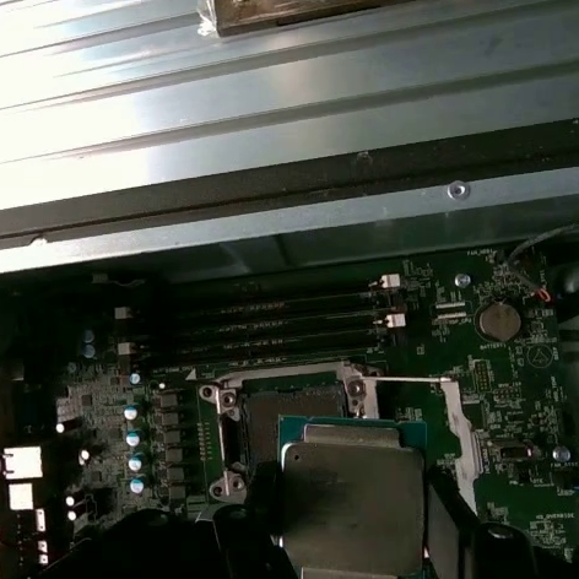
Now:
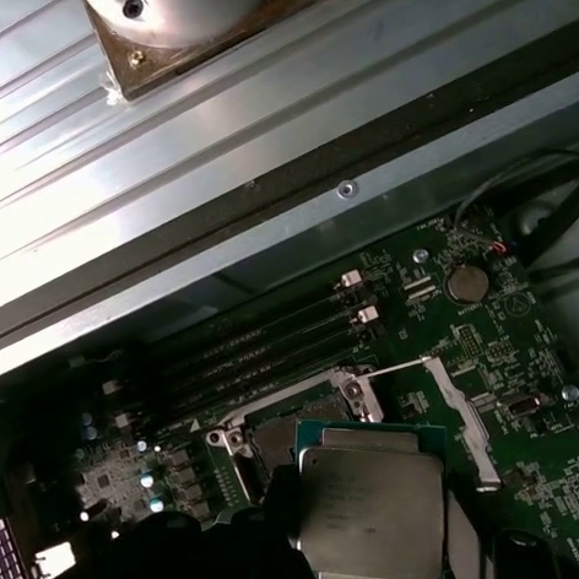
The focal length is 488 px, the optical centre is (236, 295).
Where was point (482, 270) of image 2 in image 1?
[517, 313]
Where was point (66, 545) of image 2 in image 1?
[36, 449]
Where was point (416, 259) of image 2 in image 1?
[457, 282]
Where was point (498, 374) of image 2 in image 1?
[499, 416]
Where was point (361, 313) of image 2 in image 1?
[389, 317]
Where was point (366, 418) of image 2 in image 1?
[359, 417]
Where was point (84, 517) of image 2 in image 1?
[59, 428]
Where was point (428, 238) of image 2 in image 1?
[475, 266]
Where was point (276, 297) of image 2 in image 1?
[309, 276]
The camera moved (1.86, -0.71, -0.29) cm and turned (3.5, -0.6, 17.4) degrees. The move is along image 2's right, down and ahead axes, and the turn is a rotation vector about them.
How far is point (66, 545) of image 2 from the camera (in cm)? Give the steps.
Same point in image 1: (36, 449)
Lens distortion: small
With the camera's turn undone = (36, 449) rotated by (-3.5, 0.6, -17.4) degrees = (98, 535)
Parallax in x = 98 - 66 = 32 px
Pixels from centre = 98 - 236 = -138 px
Depth = (focal length · move right - pixels from centre · move ahead) / parallax = (488 · 1.86 - (-138) · (-0.29)) / 32 = (907.68 - 40.02) / 32 = 867.66 / 32 = 27.1 cm
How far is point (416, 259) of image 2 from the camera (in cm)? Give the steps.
Same point in image 1: (457, 282)
Lens distortion: small
With the camera's turn undone = (457, 282) rotated by (-3.5, 0.6, -17.4) degrees = (453, 245)
Parallax in x = 453 - 416 = 37 px
Pixels from centre = 453 - 236 = 217 px
Depth = (focal length · move right - pixels from centre · move ahead) / parallax = (488 · 1.86 - 217 · (-0.29)) / 37 = (907.68 - (-62.93)) / 37 = 970.61 / 37 = 26.2 cm
